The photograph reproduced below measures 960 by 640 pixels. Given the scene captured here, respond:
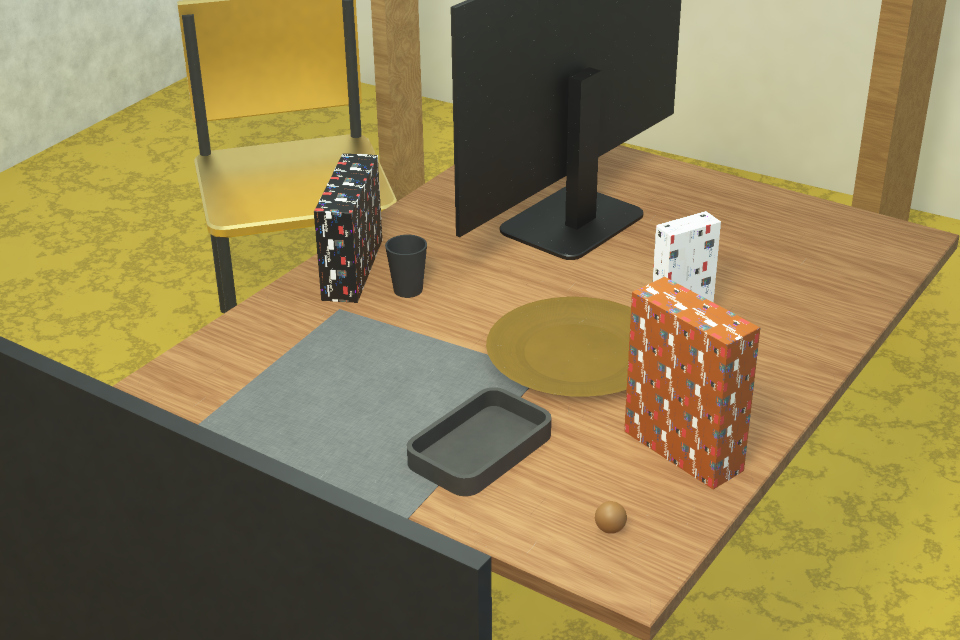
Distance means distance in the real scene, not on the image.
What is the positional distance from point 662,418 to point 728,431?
0.328ft

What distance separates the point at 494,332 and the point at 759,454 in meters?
0.45

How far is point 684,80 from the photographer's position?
4.34 metres

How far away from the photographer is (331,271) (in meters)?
2.17

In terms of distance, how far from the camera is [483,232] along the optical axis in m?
2.39

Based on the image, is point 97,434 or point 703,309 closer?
point 97,434

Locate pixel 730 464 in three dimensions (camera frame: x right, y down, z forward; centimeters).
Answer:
(32.3, 18.6, 180.0)

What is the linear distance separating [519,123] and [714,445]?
2.189 ft

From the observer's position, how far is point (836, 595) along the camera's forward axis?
2.78m

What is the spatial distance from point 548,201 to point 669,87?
30.5 centimetres

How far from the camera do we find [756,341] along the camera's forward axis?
1.72m

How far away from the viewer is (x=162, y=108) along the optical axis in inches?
190.64

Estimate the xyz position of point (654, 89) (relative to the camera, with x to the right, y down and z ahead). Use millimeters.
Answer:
(308, -407, 2462)

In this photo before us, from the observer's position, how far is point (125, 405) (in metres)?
1.34

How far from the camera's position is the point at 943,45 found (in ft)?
12.72

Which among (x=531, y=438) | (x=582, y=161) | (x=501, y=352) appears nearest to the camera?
(x=531, y=438)

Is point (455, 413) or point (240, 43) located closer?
point (455, 413)
